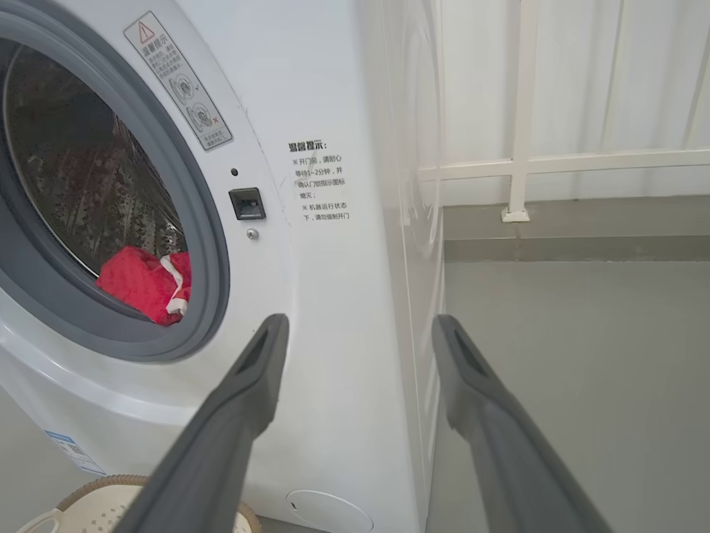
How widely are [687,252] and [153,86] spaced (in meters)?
1.058

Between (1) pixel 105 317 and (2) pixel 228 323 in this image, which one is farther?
(1) pixel 105 317

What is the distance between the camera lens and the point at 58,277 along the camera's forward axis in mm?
404

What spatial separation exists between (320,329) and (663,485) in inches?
20.08

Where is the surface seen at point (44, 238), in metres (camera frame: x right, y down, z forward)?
(-0.363, -0.032, 0.409)

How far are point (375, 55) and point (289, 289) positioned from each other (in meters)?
0.153

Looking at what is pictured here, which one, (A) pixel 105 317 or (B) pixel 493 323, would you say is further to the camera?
(B) pixel 493 323

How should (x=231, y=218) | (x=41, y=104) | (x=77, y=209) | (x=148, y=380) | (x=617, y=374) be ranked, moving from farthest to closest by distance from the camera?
(x=617, y=374)
(x=77, y=209)
(x=41, y=104)
(x=148, y=380)
(x=231, y=218)

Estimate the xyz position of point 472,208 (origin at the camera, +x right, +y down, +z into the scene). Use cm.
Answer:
(32.8, -16.0, 101.5)

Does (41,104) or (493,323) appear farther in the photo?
(493,323)

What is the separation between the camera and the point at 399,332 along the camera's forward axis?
238 millimetres

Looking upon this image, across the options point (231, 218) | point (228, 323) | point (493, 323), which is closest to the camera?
point (231, 218)

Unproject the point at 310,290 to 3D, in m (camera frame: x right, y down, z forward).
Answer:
(-0.028, 0.016, 0.231)

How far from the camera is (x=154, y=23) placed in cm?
19.1

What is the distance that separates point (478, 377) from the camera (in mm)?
79

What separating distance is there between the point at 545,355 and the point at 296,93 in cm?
66.3

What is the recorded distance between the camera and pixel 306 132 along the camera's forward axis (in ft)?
0.593

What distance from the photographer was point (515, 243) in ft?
2.949

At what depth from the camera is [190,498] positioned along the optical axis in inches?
2.14

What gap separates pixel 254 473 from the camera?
395 mm

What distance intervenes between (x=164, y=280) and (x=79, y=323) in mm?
98

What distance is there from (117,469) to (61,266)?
31.2 centimetres

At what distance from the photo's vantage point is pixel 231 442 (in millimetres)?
66
